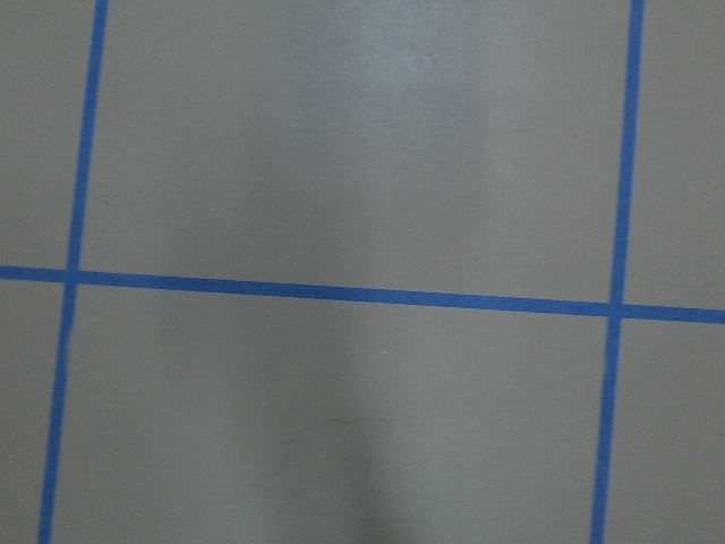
[request] Work out how far the point at 674,512 is from the camera's viewpoint. Use inches. Number only.
[reply] 14.8
[request] I'd like the distance from the camera to the point at 650,101. Use inches. Number only.
[reply] 15.0
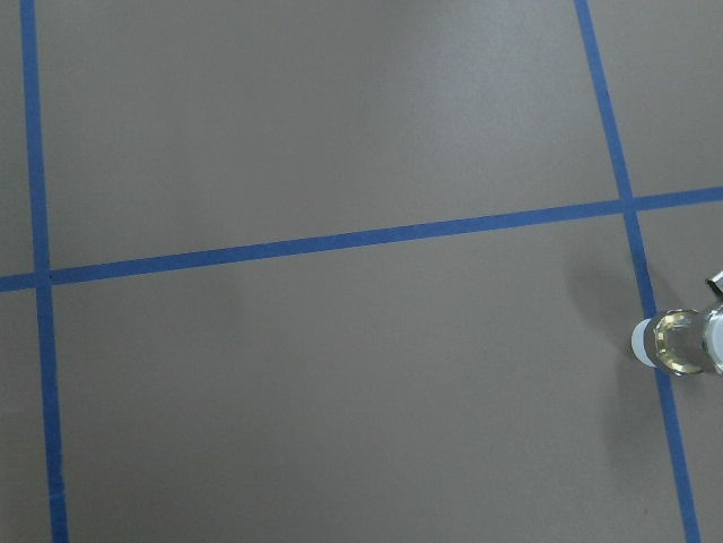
[request] Work out how far the point at 342,431 is from the camera's viewpoint. Use inches. Number only.
[reply] 13.5
[request] I'd like the distance from the camera to the point at 688,471. Use inches. Number only.
[reply] 13.9
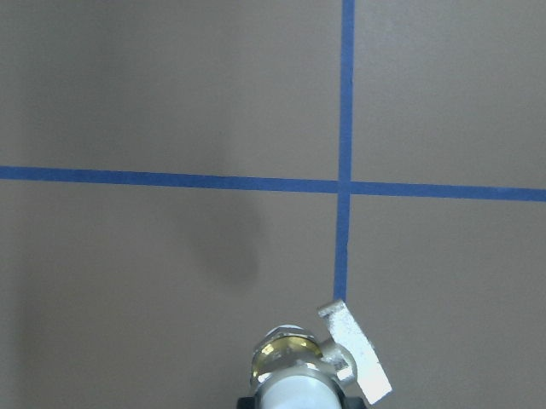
[request] Work out how far the point at 245,245 is from the camera's viewpoint. Use inches. Number only.
[reply] 12.1
[request] I'd like the distance from the camera to the point at 66,210. Use inches. Number only.
[reply] 12.0
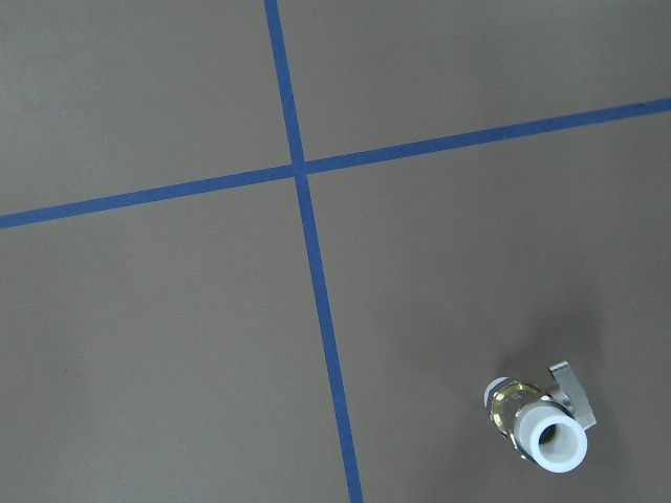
[request] Work out how far the point at 328,267 is from the camera's viewpoint. Use inches. Number only.
[reply] 15.0
[request] I'd like the distance from the camera to the point at 602,86. Use inches. Number only.
[reply] 14.8
